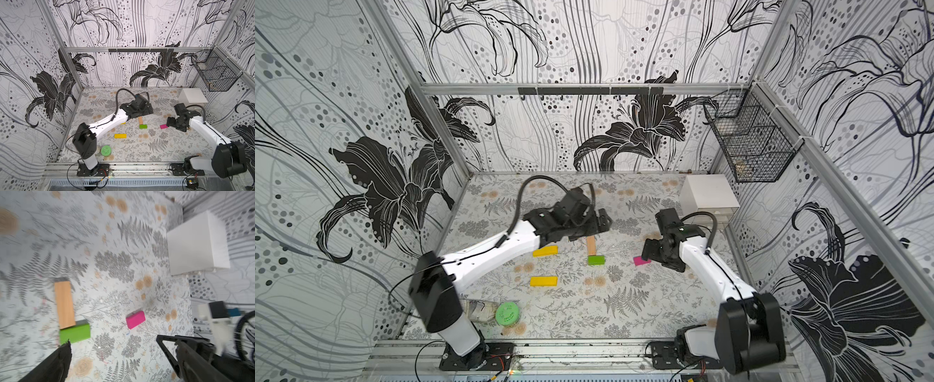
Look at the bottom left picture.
The tan block at (64, 304) lies roughly 17 cm from the fingertips.
To grasp the green block at (75, 333), the jaws have to slide left.
The forward offset of the green block at (75, 333) from the gripper's fingertips along the approach axis is 10 cm.
